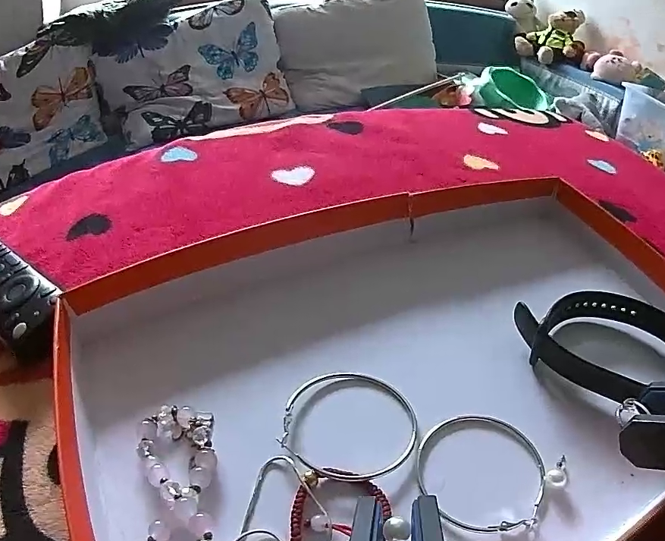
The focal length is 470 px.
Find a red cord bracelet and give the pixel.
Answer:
(317,521)

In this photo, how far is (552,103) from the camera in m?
1.460

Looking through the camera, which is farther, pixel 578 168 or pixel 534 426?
pixel 578 168

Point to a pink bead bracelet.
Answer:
(175, 482)

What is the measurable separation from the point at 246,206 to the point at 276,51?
139.8 cm

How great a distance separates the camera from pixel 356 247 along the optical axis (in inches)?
9.69

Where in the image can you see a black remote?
[0,290]

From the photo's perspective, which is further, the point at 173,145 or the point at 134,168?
the point at 173,145

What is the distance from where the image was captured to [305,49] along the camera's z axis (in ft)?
5.006

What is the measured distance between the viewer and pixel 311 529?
0.436ft

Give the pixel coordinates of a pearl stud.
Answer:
(396,528)

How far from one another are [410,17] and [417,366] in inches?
67.90

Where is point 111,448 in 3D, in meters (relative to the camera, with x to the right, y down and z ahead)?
(-0.088, 0.062, 0.157)

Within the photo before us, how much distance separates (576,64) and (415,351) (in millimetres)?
2014

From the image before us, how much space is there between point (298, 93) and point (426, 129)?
1.219m

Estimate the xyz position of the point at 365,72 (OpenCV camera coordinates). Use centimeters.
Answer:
(9.2, -72.7, 158.9)

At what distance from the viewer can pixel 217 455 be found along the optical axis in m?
0.156

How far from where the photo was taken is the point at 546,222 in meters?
0.286

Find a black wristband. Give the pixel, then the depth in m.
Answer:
[606, 340], 0.205 m

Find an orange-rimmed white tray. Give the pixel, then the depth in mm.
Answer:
(248, 254), 224 mm

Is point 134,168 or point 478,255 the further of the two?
point 134,168

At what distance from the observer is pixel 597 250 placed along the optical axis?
0.862ft

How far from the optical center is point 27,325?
194mm
